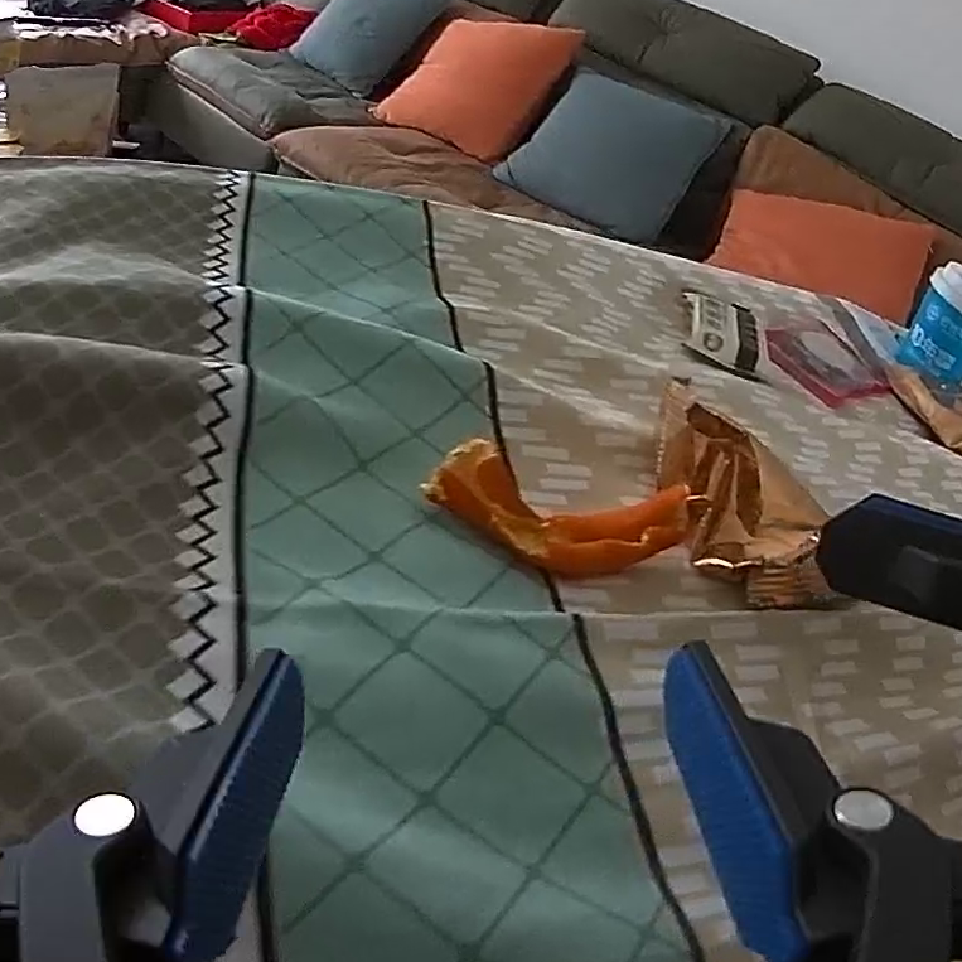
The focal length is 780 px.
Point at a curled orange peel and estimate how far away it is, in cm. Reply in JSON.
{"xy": [552, 522], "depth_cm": 20.6}
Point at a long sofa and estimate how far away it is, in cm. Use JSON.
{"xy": [615, 43], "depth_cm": 153.1}
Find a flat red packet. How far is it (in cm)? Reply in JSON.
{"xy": [823, 358], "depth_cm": 36.4}
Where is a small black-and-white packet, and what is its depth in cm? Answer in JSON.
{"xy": [723, 320], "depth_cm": 34.0}
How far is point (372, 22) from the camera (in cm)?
175.1
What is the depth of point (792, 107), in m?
1.370
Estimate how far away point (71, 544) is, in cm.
15.0
